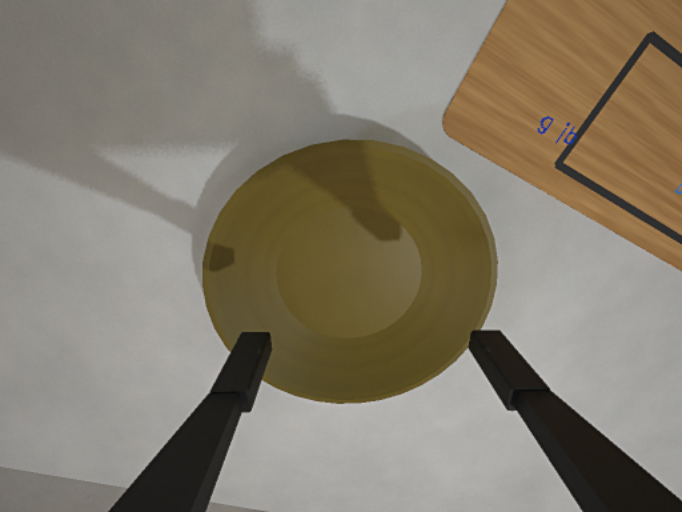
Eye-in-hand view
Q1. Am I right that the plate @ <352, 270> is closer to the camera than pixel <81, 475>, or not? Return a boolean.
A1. true

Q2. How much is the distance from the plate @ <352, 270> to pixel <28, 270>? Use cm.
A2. roughly 17.4 centimetres

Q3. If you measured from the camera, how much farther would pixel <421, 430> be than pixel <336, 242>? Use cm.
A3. roughly 6.1 centimetres

